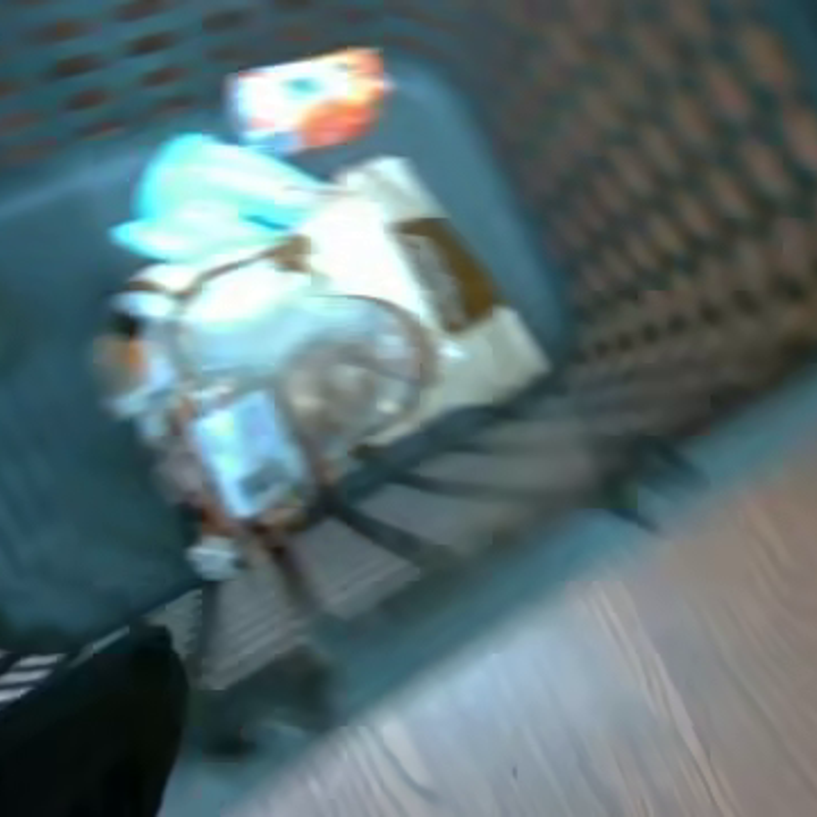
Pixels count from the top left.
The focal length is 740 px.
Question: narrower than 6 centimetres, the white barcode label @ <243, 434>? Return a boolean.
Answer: true

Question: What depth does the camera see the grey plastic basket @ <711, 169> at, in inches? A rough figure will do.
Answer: 12 inches

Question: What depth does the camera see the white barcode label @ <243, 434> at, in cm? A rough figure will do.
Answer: 37 centimetres

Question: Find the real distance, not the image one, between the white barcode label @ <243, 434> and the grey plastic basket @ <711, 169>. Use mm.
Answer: 254 millimetres

